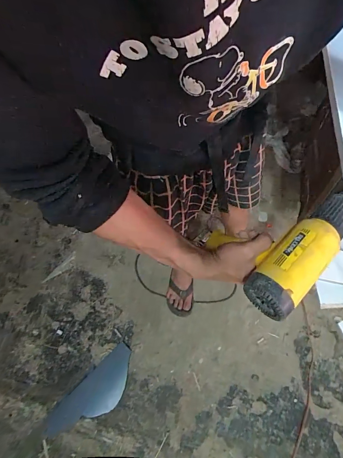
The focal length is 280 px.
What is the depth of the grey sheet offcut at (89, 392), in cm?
102.9
